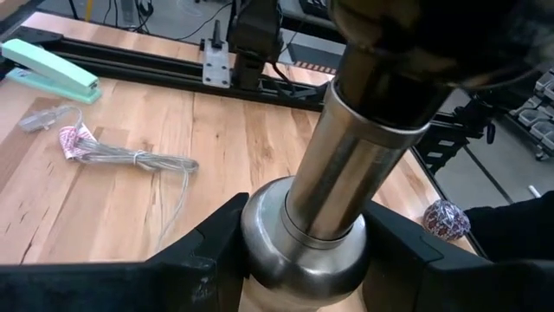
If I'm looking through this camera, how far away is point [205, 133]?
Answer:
462 millimetres
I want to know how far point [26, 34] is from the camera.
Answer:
471 millimetres
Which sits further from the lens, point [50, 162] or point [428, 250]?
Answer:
point [50, 162]
